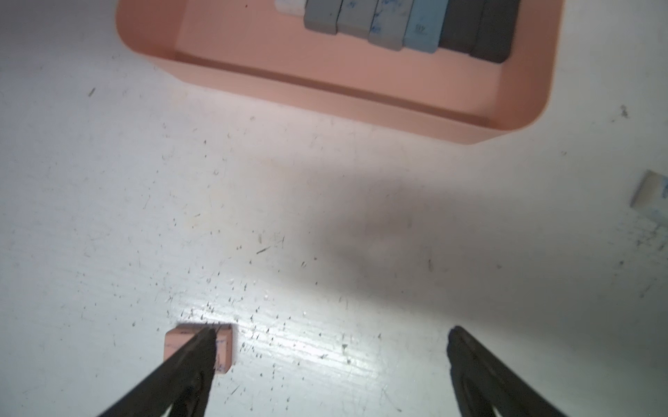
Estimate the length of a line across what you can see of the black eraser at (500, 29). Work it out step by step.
True size ~ 2.5 cm
Opposite edges: (480, 24), (514, 33)
Size in the image = sqrt((514 - 480)**2 + (33 - 24)**2) = 35 px
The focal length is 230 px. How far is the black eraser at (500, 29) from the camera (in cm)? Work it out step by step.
Depth = focal length * true size / size in the image = 230 * 2.5 / 35 = 16.4 cm
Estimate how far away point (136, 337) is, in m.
0.173
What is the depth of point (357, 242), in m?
0.171
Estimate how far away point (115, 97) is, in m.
0.190
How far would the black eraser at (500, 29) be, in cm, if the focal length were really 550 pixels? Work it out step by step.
Depth = focal length * true size / size in the image = 550 * 2.5 / 35 = 39.3 cm
